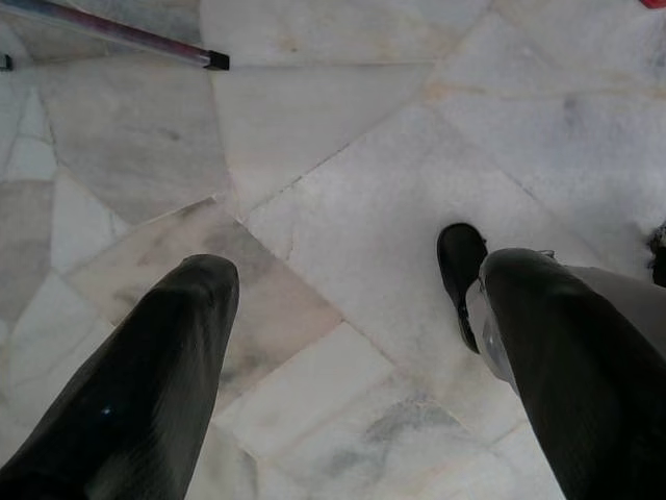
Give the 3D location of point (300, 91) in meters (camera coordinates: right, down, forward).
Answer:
(-0.054, -0.239, 0.633)

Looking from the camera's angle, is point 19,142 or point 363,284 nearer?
point 363,284

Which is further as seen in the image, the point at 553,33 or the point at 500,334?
the point at 553,33

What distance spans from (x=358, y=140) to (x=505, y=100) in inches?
8.44

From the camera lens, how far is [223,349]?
0.093m

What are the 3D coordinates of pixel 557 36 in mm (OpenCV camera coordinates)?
(303, -291, 572)

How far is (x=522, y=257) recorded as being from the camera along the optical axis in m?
0.095

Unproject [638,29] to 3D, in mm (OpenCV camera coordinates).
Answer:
(401, -292, 556)

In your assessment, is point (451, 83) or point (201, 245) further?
point (201, 245)

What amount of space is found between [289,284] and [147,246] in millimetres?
259

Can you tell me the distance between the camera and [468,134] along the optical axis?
605 mm

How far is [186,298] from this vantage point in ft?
0.249

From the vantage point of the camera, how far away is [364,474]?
0.693 m

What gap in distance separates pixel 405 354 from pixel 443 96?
38.9 cm

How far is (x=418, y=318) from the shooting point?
0.641 meters

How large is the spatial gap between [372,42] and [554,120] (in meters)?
0.281

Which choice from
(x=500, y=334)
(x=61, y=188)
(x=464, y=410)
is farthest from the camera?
(x=61, y=188)

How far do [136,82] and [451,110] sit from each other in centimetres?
50.0

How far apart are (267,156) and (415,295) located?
1.021ft

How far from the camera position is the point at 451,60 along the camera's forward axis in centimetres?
59.5

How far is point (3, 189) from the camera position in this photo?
2.498 feet

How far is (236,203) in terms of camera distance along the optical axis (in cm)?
67.2

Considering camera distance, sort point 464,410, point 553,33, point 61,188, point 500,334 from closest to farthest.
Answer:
1. point 500,334
2. point 553,33
3. point 464,410
4. point 61,188
